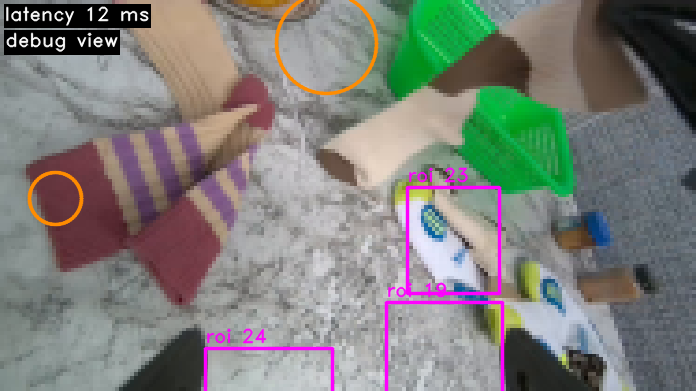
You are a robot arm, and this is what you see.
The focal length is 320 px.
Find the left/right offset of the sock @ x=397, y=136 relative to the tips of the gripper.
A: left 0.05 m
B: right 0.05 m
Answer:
B
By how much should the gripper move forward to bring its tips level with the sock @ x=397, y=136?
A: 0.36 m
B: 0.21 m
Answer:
B
